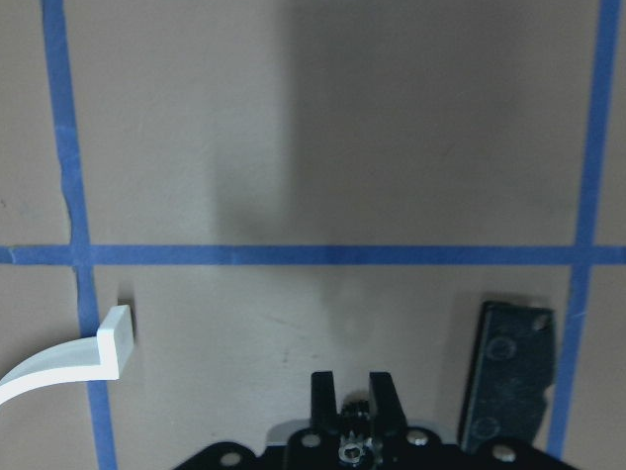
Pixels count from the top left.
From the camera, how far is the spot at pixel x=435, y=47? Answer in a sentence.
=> The depth at the spot at pixel x=435, y=47 is 19.0 centimeters.
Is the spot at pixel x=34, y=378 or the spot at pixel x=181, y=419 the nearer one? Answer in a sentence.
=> For the spot at pixel x=34, y=378 versus the spot at pixel x=181, y=419, closer to the camera is the spot at pixel x=34, y=378.
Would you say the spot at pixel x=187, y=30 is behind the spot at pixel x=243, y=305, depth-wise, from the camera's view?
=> no
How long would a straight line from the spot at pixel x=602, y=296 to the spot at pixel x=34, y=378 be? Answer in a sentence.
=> The 3D distance between the spot at pixel x=602, y=296 and the spot at pixel x=34, y=378 comes to 26.6 centimeters.
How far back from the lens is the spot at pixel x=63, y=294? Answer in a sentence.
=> The depth of the spot at pixel x=63, y=294 is 21.1 centimeters.
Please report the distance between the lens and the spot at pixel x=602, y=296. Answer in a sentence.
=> In this image, the depth of the spot at pixel x=602, y=296 is roughly 22.2 centimeters.
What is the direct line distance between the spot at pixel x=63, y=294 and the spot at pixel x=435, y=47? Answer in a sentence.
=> Measured in 3D, the distance from the spot at pixel x=63, y=294 to the spot at pixel x=435, y=47 is 19.8 centimeters.
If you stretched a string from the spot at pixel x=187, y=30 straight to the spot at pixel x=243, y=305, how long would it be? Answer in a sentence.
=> A straight line from the spot at pixel x=187, y=30 to the spot at pixel x=243, y=305 would be 12.1 centimeters long.
